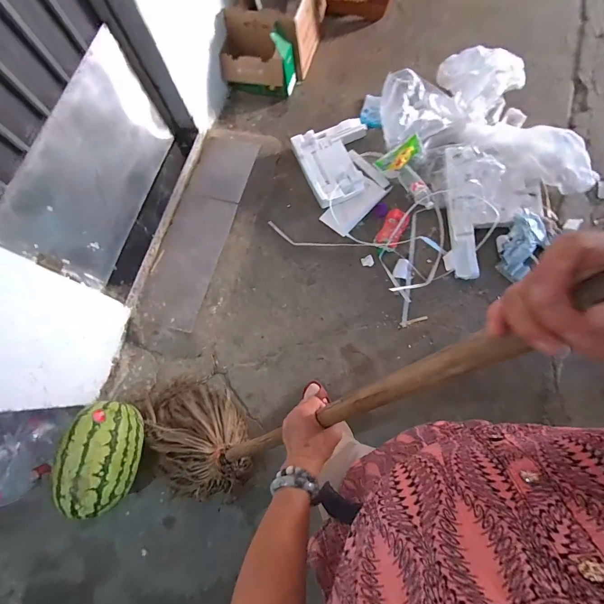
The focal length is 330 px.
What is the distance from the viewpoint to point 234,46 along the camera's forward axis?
5.358 ft

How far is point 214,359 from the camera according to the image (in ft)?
4.392

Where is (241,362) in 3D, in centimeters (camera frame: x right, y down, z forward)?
(-24.7, 24.7, 133.7)

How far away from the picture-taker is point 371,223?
143.1cm

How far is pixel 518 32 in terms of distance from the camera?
1.620 meters

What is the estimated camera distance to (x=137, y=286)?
1406 mm

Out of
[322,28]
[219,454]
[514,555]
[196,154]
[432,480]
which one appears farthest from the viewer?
[322,28]

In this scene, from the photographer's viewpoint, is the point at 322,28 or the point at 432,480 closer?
the point at 432,480

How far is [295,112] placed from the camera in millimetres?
1668

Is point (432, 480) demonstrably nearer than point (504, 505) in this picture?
No

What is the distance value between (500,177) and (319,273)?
2.713 feet

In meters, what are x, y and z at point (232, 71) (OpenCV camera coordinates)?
(-0.343, -1.141, 1.618)

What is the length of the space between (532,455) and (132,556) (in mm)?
1460

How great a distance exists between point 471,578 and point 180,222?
1.499m

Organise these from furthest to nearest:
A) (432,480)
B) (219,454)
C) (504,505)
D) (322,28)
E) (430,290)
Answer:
(322,28) > (430,290) > (219,454) > (432,480) > (504,505)

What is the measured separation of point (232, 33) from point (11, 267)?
1.462m

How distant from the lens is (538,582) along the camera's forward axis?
0.608 ft

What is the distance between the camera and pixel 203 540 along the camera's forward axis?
48.54 inches

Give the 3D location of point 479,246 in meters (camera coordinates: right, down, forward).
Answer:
(0.739, -0.231, 1.362)

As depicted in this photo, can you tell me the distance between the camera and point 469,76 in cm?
141.0

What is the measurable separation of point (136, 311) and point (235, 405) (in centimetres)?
59.5

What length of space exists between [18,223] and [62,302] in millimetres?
266

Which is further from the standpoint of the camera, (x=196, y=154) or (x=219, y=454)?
(x=196, y=154)
